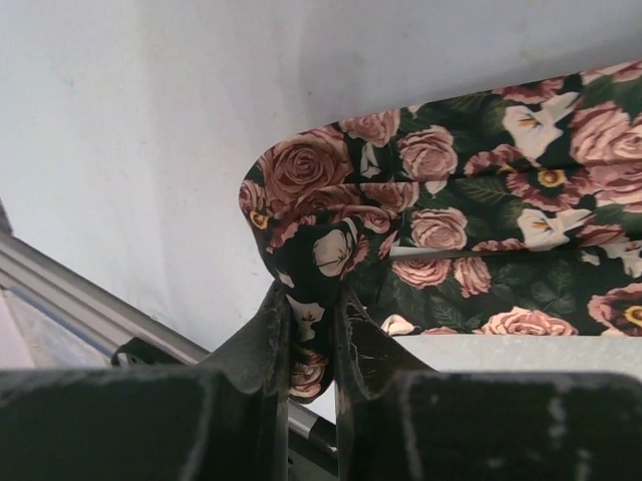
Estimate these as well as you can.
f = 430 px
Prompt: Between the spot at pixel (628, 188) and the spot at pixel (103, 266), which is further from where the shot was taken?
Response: The spot at pixel (103, 266).

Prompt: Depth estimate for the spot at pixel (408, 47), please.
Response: Around 12.9 cm.

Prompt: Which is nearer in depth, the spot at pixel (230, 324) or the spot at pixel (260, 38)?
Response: The spot at pixel (260, 38).

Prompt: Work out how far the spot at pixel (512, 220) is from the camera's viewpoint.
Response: Around 13.2 cm.

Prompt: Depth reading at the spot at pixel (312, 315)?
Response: Around 11.5 cm.

